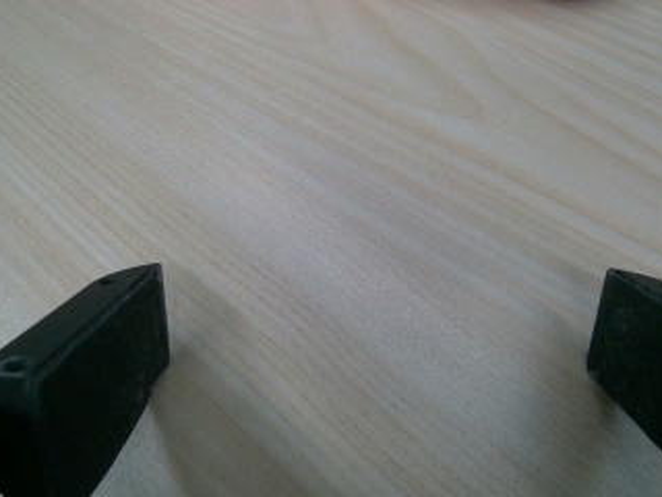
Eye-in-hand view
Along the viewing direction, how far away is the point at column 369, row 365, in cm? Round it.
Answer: 10cm.
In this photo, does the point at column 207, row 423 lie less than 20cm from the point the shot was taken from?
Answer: yes
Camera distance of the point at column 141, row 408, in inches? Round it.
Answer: 3in, roughly.
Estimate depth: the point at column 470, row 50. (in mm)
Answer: It's about 145mm away.
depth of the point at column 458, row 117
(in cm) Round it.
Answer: Roughly 13cm.
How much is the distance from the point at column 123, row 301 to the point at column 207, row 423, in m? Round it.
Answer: About 0.04m apart.
